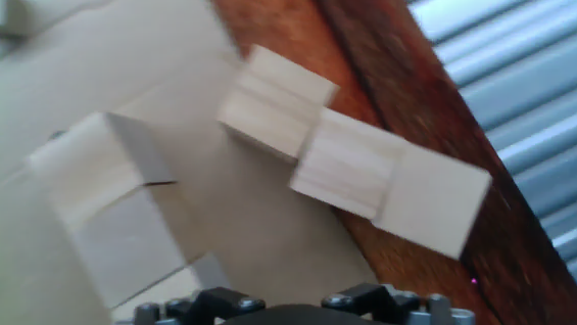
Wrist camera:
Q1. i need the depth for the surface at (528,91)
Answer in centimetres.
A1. 35.4 cm

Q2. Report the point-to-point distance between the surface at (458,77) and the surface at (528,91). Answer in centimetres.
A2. 5.5 cm

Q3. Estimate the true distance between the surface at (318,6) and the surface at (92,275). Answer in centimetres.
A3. 25.7 cm

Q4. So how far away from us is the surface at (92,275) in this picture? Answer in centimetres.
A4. 30.8 cm

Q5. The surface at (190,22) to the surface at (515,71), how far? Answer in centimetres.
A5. 25.8 cm

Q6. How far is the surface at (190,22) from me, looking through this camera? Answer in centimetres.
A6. 37.2 cm

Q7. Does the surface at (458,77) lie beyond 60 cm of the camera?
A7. no

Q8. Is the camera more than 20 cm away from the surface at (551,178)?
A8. yes

